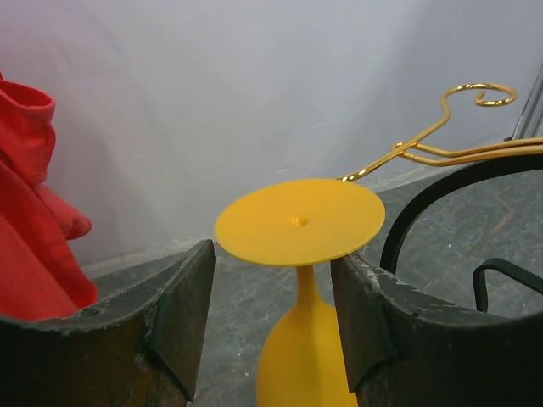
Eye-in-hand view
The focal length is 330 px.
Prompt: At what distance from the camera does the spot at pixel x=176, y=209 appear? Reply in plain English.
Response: The spot at pixel x=176, y=209 sits 47.0 cm from the camera.

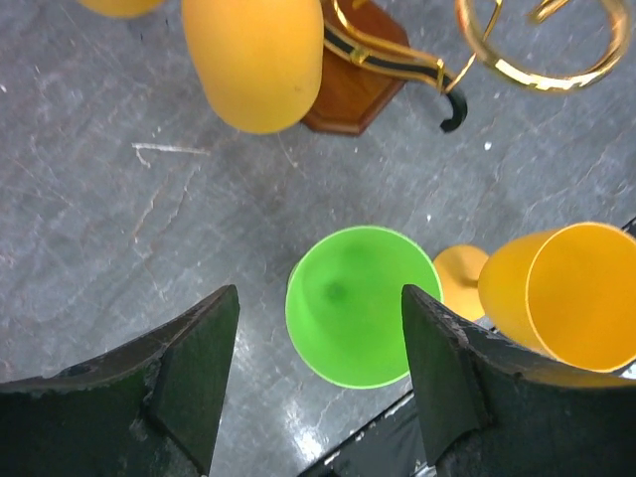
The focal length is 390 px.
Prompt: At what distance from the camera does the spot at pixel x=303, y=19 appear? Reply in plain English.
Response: The spot at pixel x=303, y=19 sits 18.7 cm from the camera.

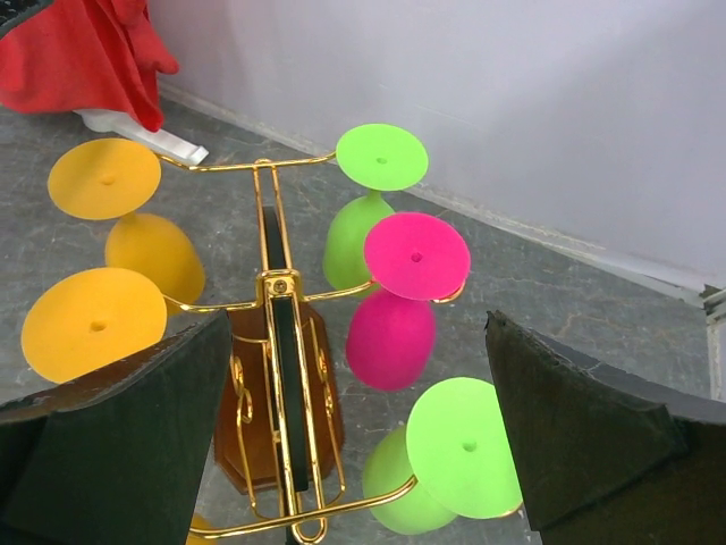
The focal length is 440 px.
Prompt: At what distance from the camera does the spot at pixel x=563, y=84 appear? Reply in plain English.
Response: The spot at pixel x=563, y=84 sits 48.9 cm from the camera.

